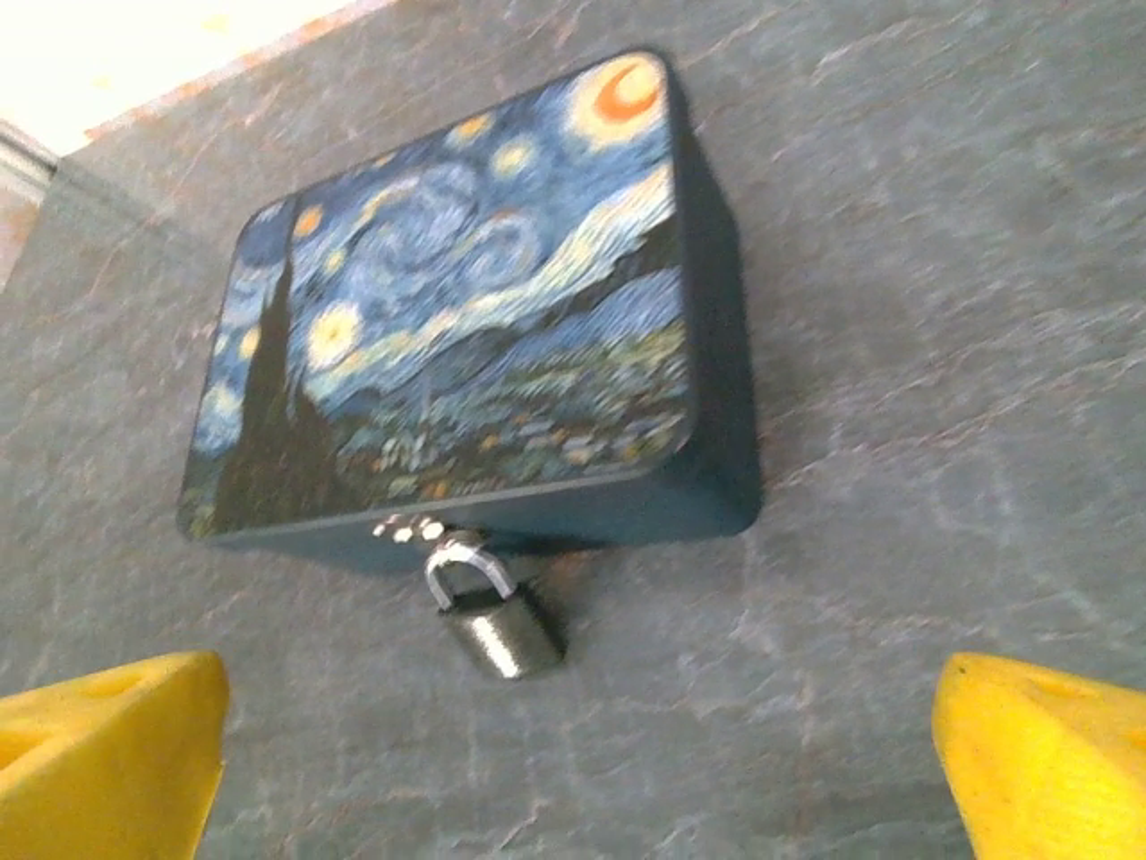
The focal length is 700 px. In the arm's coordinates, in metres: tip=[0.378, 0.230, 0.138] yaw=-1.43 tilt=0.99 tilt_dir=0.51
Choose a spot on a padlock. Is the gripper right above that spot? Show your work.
Padlock: pixel (505, 633)
Where the gripper would land: (793, 718)
Error right in the image ≈ -0.077 m
Error up in the image ≈ 0.024 m
Image right, in the arm's axes = (cos(yaw), sin(yaw)) = (cos(-1.43), sin(-1.43)) = (0.140, -0.990)
Image up, in the arm's axes = (-sin(yaw), cos(yaw)) = (0.990, 0.140)
Move = error right × image right + error up × image up = -0.077 × (0.140, -0.990) + 0.024 × (0.990, 0.140) = (0.013, 0.080) m
New position = tip + move = (0.378, 0.230) + (0.013, 0.080) = (0.391, 0.310) m
Distance to move = √(0.013² + 0.080²) = 0.081 m
Lined up (within 0.02 m)? 0.081 ≥ 0.02, so no
